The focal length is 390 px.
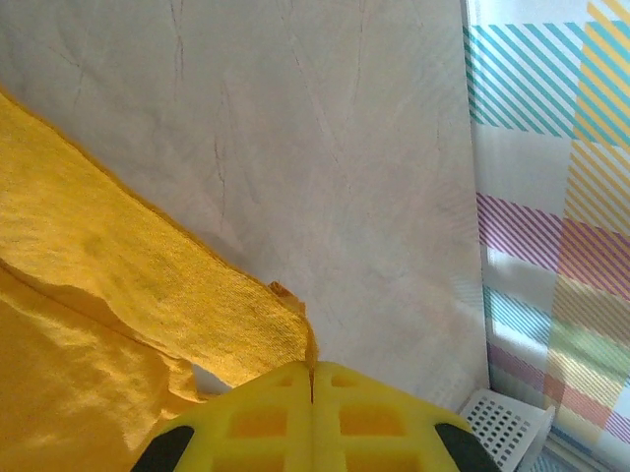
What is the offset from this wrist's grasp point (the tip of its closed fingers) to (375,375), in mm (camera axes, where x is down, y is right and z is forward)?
(108, 68, 306)

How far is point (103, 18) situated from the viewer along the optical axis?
0.479ft

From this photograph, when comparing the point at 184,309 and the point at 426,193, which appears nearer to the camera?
the point at 184,309

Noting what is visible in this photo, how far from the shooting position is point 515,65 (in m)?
0.280

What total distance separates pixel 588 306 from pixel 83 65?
48.8 centimetres

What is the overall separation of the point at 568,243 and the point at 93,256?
0.396 meters

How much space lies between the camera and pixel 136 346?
0.652ft

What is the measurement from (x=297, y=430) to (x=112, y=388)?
177mm

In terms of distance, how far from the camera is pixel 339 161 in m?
0.252

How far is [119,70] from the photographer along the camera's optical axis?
6.11 inches

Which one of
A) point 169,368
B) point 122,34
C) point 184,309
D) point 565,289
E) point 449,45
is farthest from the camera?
point 565,289

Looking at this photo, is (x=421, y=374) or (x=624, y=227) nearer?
(x=624, y=227)

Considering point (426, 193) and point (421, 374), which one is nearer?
point (426, 193)

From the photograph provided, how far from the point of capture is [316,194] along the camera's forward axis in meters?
0.251

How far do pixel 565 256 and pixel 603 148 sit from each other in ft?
0.451

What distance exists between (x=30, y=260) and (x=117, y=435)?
0.117 m

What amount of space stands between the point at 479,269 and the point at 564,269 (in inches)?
3.80

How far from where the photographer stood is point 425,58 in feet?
0.883

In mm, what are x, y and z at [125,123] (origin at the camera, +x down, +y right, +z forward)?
(-49, -78, 164)

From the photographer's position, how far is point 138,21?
15.3 centimetres

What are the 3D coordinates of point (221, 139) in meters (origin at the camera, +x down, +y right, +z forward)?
(-0.050, -0.044, 0.195)

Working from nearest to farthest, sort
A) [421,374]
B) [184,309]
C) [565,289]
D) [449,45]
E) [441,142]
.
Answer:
[184,309] → [449,45] → [441,142] → [565,289] → [421,374]

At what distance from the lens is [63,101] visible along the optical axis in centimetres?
14.8

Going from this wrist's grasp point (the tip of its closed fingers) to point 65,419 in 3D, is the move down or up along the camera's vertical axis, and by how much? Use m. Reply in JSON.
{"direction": "down", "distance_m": 0.057}

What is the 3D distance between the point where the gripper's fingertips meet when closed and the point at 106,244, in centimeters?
12.1

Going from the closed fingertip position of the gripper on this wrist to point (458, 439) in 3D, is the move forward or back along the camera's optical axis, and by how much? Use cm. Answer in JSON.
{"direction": "back", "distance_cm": 3.4}

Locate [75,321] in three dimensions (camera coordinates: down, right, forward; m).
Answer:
(0.039, -0.108, 0.177)
